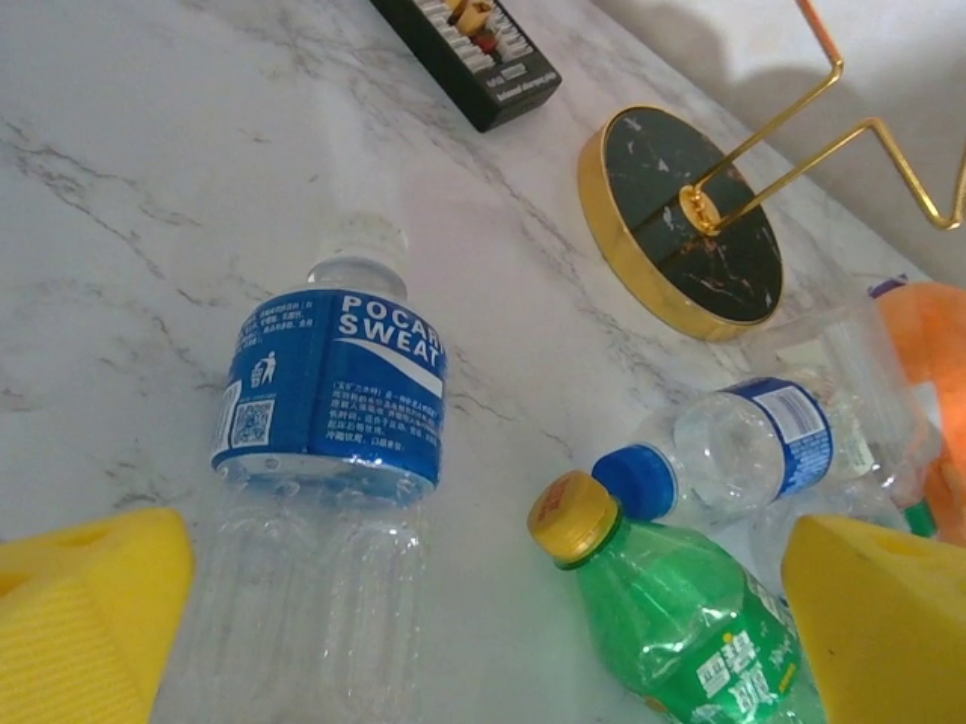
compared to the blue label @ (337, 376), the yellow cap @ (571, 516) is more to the right in this shot.
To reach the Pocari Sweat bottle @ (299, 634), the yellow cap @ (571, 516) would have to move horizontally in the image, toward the left.
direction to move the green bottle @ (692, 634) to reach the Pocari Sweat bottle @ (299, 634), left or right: left
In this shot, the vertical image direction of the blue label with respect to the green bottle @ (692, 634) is up.
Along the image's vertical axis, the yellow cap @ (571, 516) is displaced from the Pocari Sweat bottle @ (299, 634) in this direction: up.
